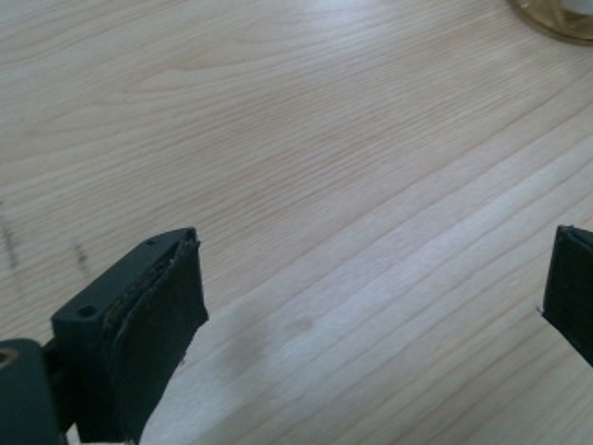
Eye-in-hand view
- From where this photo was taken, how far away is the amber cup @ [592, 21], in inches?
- approximately 6.3 in
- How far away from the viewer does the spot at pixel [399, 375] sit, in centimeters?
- approximately 12.0 cm
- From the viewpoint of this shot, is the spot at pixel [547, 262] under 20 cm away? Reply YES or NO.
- YES
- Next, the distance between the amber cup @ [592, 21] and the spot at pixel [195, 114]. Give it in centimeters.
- approximately 17.2 cm
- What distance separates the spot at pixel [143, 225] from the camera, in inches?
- approximately 5.8 in
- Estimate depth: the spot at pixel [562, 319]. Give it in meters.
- approximately 0.084 m
